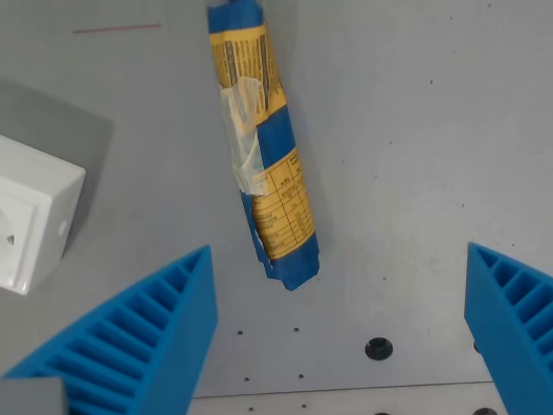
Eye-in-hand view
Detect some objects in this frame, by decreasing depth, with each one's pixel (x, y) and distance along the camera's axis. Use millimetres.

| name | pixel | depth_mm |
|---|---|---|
| blue and yellow package | [268, 169] | 323 |
| white plastic box | [40, 191] | 316 |

